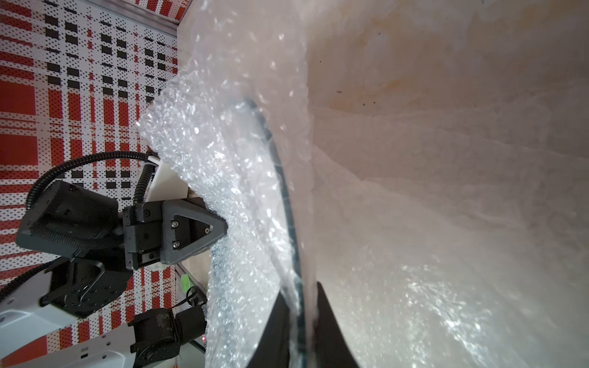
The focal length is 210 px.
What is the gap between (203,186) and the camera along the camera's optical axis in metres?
0.17

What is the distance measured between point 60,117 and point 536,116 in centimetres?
88.5

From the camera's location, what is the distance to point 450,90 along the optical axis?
0.497 feet

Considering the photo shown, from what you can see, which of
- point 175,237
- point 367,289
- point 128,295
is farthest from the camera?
point 128,295

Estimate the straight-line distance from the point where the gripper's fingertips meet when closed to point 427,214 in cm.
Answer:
12.7

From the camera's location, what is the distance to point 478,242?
0.464 ft

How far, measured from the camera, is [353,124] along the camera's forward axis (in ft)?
0.68

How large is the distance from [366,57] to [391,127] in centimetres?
7.0

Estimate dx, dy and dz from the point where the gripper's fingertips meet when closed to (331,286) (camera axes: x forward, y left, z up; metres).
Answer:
(0.135, -0.040, -0.059)

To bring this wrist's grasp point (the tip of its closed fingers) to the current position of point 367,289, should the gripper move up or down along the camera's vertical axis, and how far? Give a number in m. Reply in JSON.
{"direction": "down", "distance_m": 0.047}

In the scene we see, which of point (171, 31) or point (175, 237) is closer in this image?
point (175, 237)

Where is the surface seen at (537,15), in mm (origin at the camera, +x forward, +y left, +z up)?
(122, -144, 92)

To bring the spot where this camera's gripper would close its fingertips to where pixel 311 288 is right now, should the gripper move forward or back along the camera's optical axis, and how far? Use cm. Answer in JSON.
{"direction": "back", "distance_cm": 2.0}

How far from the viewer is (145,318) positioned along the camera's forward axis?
42.4 cm

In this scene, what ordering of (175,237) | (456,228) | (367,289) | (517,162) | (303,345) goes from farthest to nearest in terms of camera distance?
(175,237), (367,289), (456,228), (517,162), (303,345)

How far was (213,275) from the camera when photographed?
0.23 m

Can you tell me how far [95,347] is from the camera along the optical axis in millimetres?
357

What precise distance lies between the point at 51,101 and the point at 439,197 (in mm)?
859

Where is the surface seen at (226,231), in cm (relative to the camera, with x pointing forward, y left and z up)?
(21.5, 7.2, -4.8)

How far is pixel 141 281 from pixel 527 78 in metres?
0.93

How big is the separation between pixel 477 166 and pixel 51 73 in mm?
888

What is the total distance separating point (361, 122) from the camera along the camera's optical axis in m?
0.20

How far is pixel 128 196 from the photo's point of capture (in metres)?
0.65

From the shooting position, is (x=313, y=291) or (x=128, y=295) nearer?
(x=313, y=291)

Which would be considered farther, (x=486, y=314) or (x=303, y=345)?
(x=486, y=314)

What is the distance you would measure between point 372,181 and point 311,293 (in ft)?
0.47

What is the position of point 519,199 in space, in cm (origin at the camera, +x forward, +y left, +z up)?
(12.7, -13.9, -1.0)
